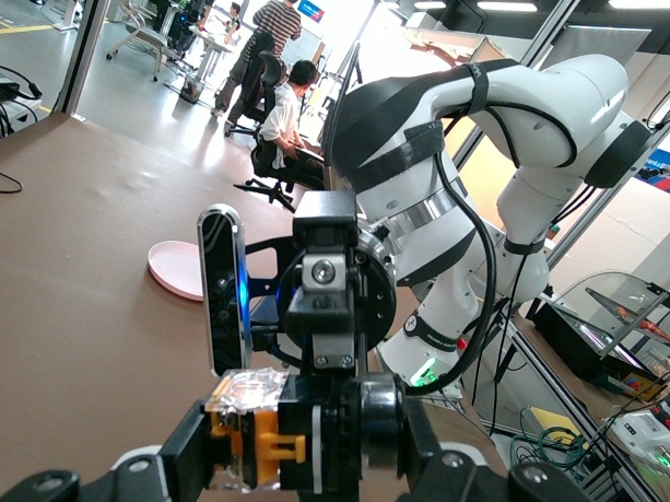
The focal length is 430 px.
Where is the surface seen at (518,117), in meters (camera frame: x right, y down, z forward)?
(0.220, -0.160, 0.506)

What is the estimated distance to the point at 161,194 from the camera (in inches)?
45.54

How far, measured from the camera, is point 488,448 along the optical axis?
928 mm

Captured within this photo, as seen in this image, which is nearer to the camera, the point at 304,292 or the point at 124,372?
the point at 304,292

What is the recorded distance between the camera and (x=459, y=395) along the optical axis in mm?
1010

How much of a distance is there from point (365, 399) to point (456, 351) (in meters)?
0.91

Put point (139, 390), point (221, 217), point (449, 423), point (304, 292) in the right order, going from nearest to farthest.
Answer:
1. point (304, 292)
2. point (221, 217)
3. point (139, 390)
4. point (449, 423)

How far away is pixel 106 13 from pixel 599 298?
2065 mm

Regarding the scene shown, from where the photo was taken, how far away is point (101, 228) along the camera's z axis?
0.88 metres

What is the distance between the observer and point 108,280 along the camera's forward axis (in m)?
0.76

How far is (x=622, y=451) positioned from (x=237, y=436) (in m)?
1.63

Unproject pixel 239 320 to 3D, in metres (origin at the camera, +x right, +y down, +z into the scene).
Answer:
(-0.051, 0.037, 0.225)

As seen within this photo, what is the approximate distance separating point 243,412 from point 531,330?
1.99 metres

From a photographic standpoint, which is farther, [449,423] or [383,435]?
[449,423]

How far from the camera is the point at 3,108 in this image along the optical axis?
1.06 meters

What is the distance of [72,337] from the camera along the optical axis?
0.62 metres

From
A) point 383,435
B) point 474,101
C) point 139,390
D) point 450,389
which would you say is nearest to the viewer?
point 383,435

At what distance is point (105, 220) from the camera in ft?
2.99

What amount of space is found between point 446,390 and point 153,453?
0.96 metres

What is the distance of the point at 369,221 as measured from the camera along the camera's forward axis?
422 millimetres

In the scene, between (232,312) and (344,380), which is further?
(232,312)

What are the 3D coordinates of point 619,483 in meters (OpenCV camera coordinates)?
(0.868, 0.711, 1.273)

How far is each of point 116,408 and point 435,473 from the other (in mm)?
575
